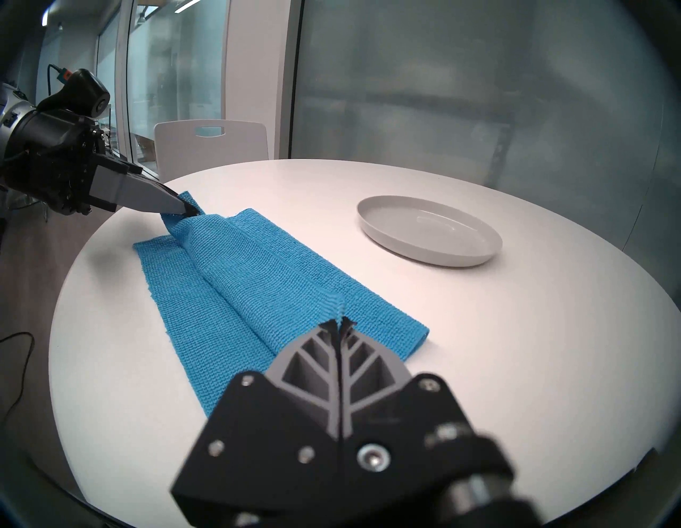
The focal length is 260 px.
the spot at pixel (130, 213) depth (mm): 284
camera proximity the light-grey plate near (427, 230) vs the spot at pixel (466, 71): light-grey plate near (427, 230)
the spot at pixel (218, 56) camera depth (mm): 1380
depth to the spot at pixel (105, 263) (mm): 196
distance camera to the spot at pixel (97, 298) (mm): 160
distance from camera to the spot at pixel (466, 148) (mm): 819
